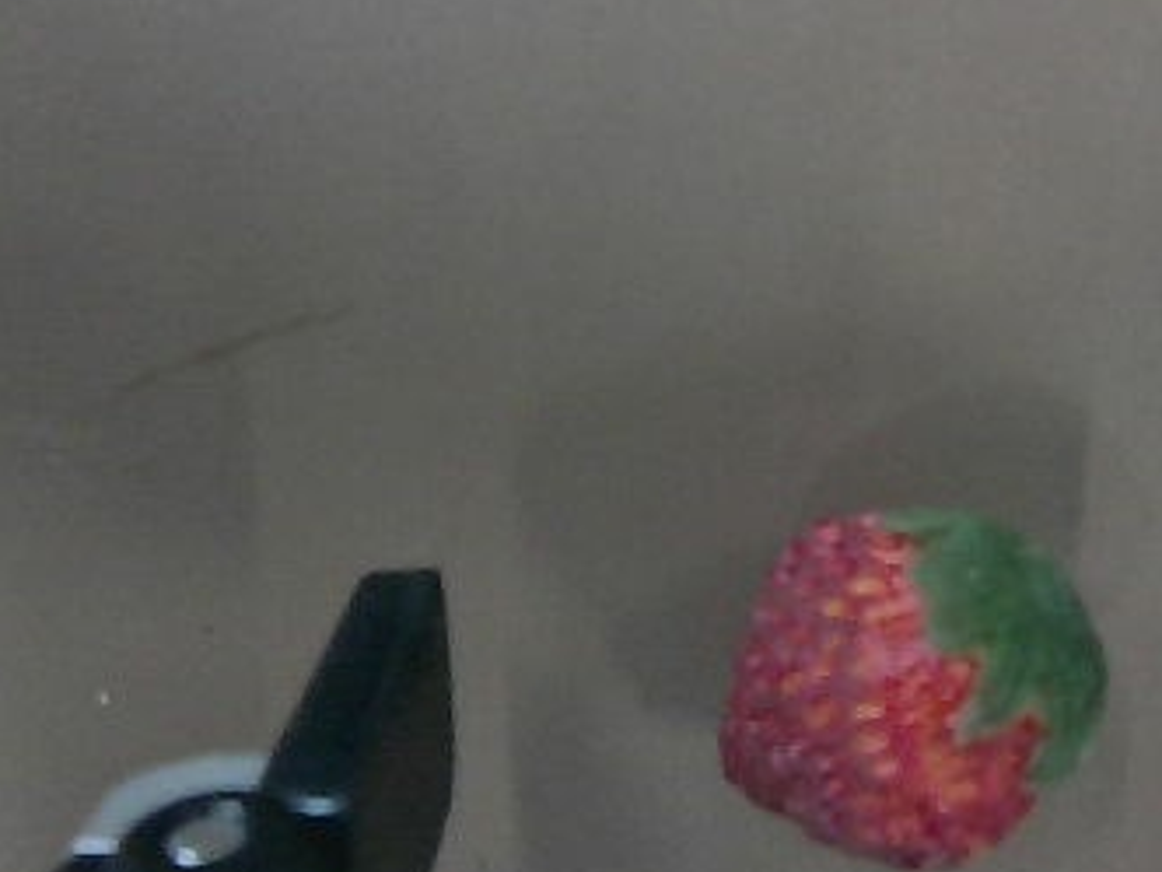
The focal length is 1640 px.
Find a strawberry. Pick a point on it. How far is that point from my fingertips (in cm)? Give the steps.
Where the fingertips would meet: pixel (863, 643), depth ≈ 15.9 cm
Strawberry: pixel (922, 663), depth ≈ 13.8 cm
Forward = object depth − fingertip depth = 13.8 − 15.9 = -2.1 cm
Right of the fingertips ≈ 0.3 cm
Down from the fingertips ≈ -0.4 cm
Distance = √(forward² + right² + down²) = √((-2.1)² + 0.3² + (-0.4)²) = 2.2 cm
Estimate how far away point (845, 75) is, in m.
0.15
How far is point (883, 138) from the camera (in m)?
0.15
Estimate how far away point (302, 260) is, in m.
0.16
